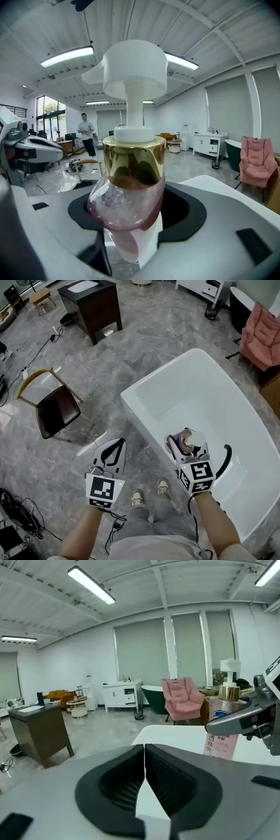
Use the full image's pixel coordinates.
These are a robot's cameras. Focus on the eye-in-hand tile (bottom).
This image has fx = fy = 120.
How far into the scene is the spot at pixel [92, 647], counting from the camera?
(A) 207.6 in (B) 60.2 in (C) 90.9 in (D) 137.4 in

(D) 137.4 in

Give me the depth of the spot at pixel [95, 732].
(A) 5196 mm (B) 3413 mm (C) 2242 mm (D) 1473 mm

(C) 2242 mm

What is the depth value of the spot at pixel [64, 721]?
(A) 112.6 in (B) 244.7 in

(A) 112.6 in

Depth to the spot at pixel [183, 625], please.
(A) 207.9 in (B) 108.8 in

(B) 108.8 in

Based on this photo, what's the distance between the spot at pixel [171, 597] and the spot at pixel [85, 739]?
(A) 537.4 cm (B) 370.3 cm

(B) 370.3 cm

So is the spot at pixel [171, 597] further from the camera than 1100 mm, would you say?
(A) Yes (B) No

(A) Yes

